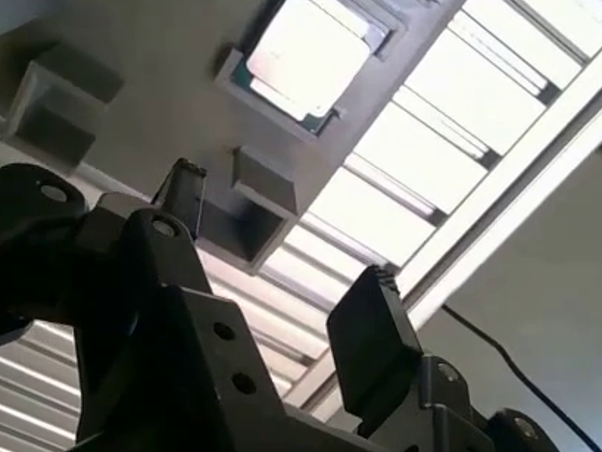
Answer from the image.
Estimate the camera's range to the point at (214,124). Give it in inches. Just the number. 10.9
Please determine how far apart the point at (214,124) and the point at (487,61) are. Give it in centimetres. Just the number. 13.1
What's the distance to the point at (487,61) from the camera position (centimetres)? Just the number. 28.2
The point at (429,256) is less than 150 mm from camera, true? No.
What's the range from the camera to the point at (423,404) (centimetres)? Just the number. 10.4
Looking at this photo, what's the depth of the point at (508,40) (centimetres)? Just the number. 27.8
